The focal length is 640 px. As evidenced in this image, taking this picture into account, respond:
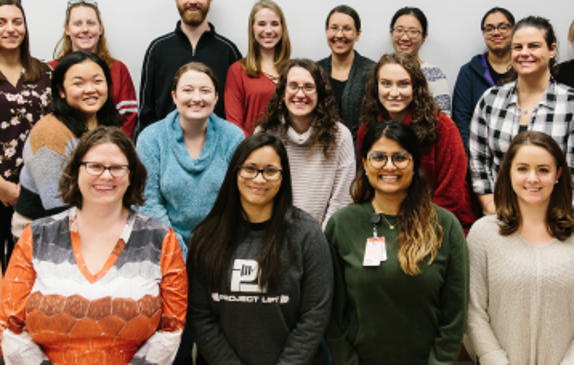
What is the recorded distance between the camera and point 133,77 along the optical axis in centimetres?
402

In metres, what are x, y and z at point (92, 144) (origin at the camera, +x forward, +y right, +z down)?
(1.97, -0.59, -0.11)

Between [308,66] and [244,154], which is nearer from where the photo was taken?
[244,154]

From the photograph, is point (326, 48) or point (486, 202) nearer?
point (486, 202)

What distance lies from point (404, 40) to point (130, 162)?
2.07 m

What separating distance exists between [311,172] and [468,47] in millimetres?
1760

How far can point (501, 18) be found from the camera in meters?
3.56

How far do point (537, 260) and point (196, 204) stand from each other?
52.6 inches

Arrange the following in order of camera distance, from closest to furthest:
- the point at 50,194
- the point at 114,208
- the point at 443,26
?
the point at 114,208 < the point at 50,194 < the point at 443,26

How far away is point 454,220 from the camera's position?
86.3 inches

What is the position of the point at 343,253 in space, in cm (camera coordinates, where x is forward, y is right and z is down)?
(216, 19, 24)

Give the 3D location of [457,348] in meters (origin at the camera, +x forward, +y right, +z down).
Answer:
(2.10, 0.57, 0.55)

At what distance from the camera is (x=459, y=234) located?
7.08 ft

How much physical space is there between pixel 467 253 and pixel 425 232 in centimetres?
19

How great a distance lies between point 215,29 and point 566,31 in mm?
2164

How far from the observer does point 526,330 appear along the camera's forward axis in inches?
83.8

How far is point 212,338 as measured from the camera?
2092 mm

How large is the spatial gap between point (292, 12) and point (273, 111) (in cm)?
138

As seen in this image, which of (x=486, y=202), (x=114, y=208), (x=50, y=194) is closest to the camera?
(x=114, y=208)

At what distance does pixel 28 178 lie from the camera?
258 centimetres

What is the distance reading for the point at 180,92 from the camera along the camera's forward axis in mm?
2664

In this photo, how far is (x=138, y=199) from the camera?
2055 millimetres
